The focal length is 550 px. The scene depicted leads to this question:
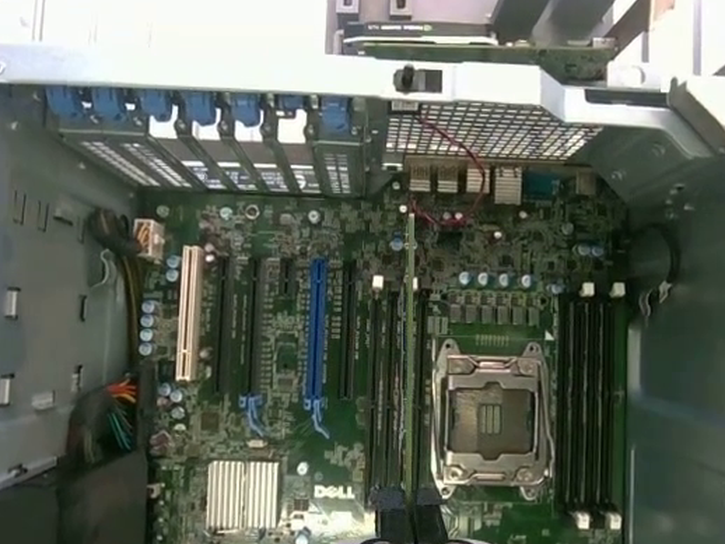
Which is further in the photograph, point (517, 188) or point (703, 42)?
point (703, 42)

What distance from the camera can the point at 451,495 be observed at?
34.8 cm

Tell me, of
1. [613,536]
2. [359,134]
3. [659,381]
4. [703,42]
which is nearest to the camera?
[359,134]

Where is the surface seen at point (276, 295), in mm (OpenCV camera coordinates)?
(-56, 16, 364)

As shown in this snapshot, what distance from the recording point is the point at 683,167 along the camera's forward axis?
0.257m

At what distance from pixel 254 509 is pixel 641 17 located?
1.178 ft

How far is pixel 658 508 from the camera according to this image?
0.312m

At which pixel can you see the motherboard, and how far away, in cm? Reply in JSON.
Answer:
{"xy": [283, 379], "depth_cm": 35.8}

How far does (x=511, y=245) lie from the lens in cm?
36.8

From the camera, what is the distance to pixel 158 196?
0.371m

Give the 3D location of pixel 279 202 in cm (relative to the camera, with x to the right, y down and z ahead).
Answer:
(-5.5, -4.6, 37.2)

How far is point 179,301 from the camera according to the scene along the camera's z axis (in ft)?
1.187

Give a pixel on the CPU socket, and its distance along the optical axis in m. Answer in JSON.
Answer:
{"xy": [494, 414], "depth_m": 0.352}

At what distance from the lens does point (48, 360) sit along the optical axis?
0.895ft

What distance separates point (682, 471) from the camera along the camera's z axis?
0.291 m

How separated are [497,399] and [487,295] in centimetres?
6.8

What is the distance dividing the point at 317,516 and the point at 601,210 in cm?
27.8

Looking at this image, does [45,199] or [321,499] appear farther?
[321,499]

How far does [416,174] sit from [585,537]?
0.858 ft
